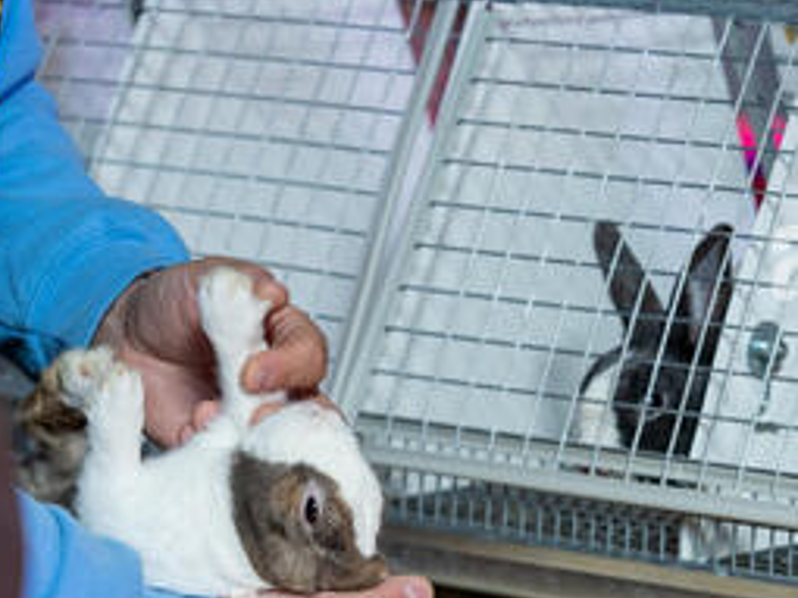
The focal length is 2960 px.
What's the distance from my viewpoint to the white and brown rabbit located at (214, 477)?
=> 2.19m
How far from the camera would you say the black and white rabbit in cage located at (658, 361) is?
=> 2.43m
